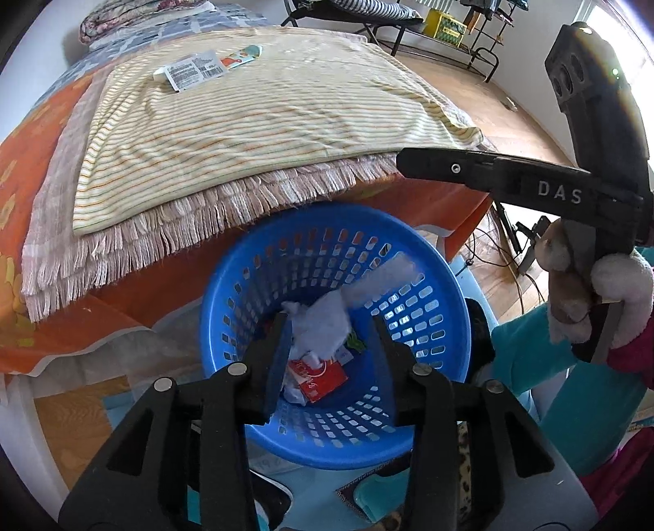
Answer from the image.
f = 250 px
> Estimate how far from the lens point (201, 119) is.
Around 19.8 cm.
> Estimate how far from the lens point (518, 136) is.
Around 124.5 cm.
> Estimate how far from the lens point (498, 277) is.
Around 59.8 cm.
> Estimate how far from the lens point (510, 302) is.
Around 57.2 cm.
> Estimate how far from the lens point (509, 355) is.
Around 36.1 cm.
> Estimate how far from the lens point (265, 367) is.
Around 8.1 cm.
